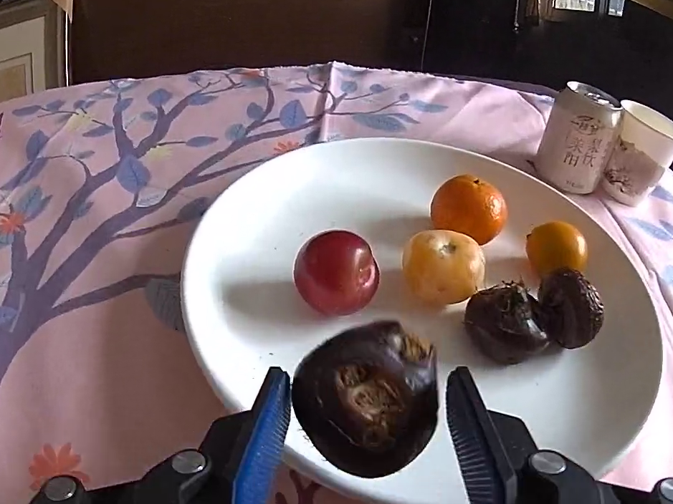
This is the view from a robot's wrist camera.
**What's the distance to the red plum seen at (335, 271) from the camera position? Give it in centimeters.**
19.7 centimeters

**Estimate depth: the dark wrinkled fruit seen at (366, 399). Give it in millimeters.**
107 millimeters

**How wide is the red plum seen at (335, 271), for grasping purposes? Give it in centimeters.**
3.9 centimeters

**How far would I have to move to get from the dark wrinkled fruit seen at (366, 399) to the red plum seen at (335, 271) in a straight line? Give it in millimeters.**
96 millimeters

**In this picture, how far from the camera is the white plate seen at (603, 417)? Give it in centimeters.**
17.9 centimeters

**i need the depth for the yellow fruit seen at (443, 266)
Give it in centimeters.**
21.5 centimeters

